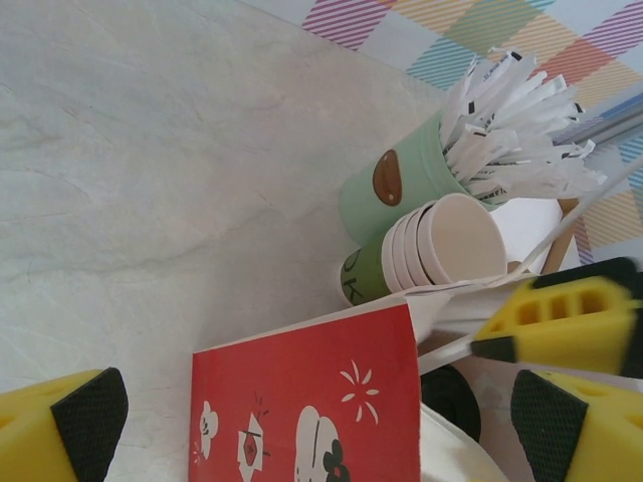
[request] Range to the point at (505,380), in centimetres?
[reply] approx. 31.1 cm
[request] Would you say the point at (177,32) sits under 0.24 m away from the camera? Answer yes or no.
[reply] no
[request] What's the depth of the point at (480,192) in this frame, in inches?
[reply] approx. 12.9 in
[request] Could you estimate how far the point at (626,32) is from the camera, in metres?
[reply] approx. 0.536 m
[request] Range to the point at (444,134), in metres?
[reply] approx. 0.327 m
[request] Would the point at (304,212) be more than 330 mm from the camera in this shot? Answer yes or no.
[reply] yes
